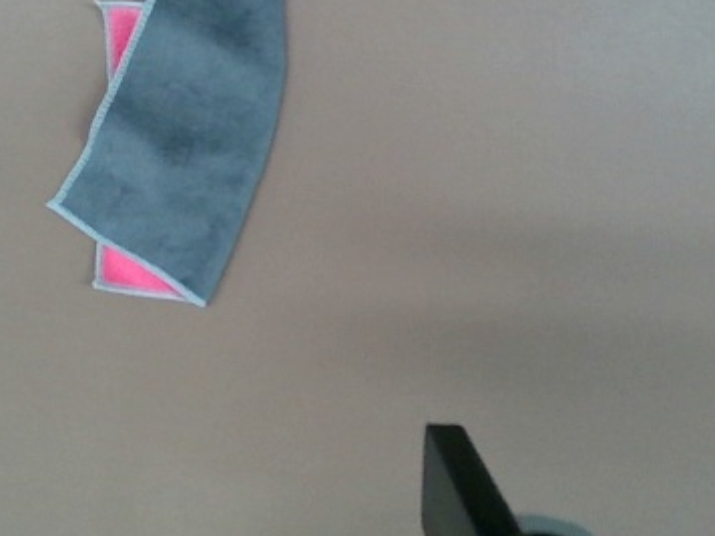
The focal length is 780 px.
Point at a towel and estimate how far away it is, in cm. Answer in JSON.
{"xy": [179, 125], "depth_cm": 56.5}
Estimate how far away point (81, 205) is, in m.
0.577
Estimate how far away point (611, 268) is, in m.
0.591
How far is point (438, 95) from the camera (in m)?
0.568
